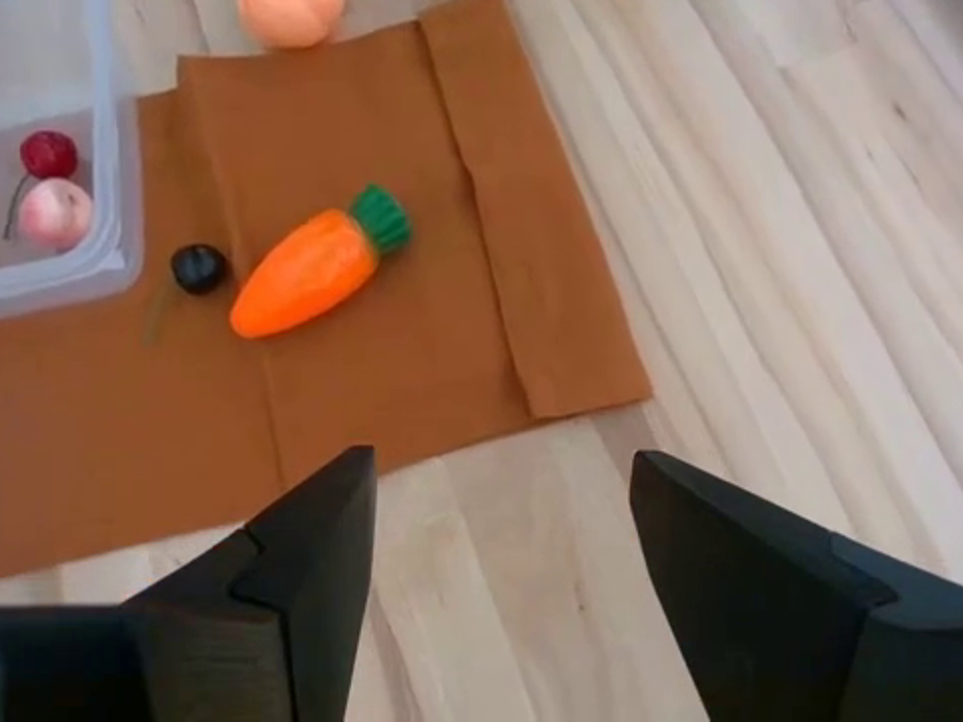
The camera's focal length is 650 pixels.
Q: Which half of the photo would a careless crop have to discard to lose the carrot, left or right?
A: left
Q: If a curtain were drawn across the photo starting from the left edge, would the carrot be hidden before the centre is?
A: yes
